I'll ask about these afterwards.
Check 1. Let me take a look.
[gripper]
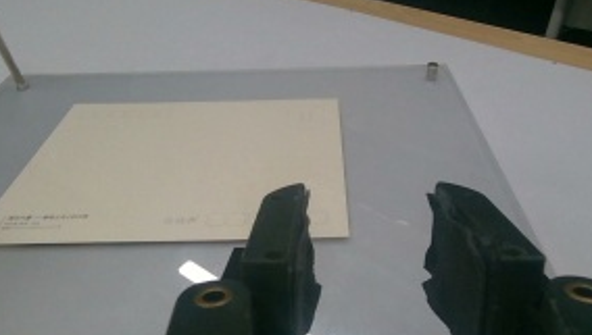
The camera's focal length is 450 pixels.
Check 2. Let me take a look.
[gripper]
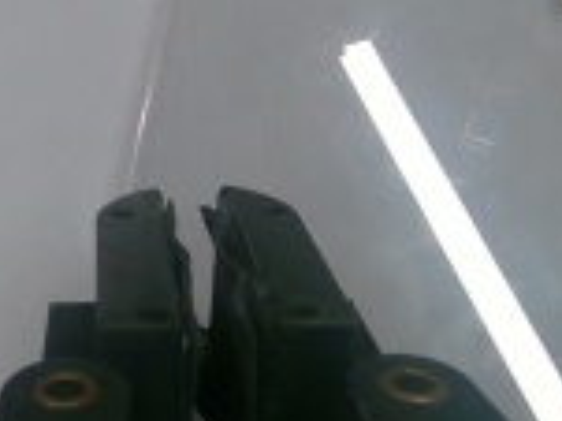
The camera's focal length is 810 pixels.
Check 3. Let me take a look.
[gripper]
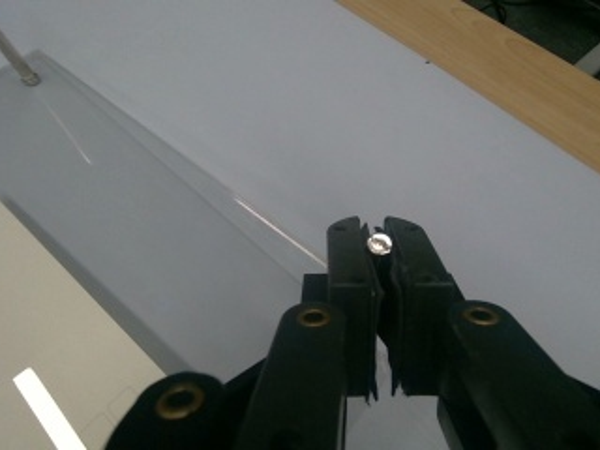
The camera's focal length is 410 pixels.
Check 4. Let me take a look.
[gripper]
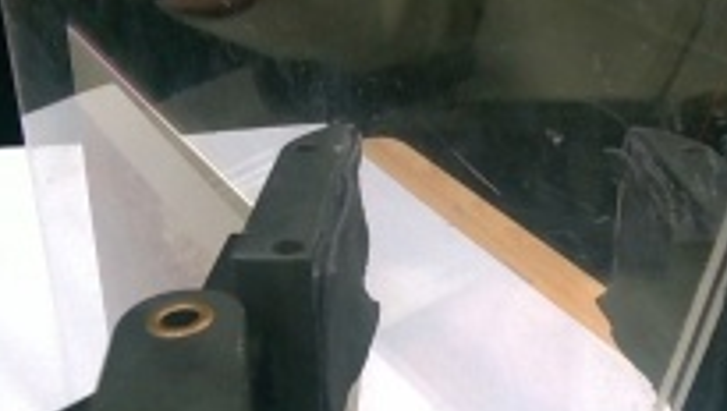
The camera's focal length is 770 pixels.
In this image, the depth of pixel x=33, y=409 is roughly 39.9 cm.
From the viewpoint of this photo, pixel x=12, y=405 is 39.8 cm away.
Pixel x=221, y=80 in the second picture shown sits 16.4 cm from the camera.
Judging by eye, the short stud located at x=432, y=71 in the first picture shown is 34.7 cm from the camera.
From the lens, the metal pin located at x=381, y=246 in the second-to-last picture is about 9.3 cm away.
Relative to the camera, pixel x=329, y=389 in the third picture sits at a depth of 5.5 cm.
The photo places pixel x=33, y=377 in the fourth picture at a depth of 41.7 cm.
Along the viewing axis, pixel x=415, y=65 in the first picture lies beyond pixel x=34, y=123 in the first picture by 5.2 cm.
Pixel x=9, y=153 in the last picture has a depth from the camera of 59.1 cm.
